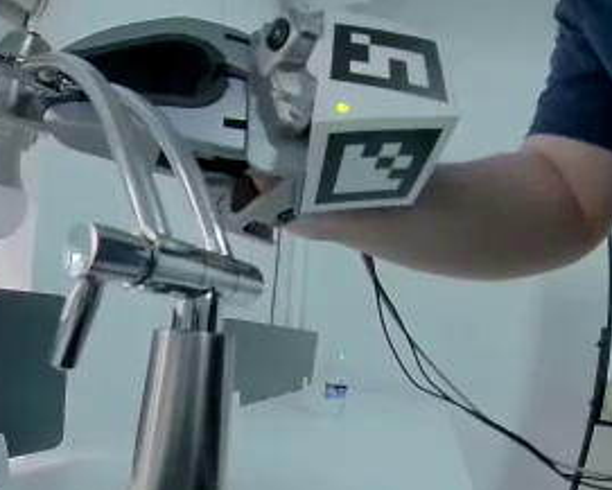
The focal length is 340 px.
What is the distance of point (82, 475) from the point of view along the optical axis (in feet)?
1.057

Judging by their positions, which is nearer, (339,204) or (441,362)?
(339,204)

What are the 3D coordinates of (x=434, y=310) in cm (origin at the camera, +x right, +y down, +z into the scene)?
(53.8, 24.7, 145.4)

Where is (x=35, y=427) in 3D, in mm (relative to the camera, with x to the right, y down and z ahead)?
(-359, 235, 313)

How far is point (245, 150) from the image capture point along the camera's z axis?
0.171 metres

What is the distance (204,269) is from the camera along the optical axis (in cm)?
9.5

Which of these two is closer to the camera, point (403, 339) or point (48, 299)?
point (48, 299)

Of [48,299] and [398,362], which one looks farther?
[398,362]

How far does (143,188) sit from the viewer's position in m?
0.095

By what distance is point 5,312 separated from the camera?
309mm

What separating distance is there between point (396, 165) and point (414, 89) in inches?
1.45

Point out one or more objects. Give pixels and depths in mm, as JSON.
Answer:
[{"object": "upright chrome post", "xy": [179, 457], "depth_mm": 77}]

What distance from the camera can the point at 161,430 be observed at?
0.079 metres

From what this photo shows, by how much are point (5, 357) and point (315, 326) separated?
133.6 cm

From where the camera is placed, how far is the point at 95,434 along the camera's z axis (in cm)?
47.0

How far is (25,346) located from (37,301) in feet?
0.213

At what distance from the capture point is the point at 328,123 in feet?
0.503
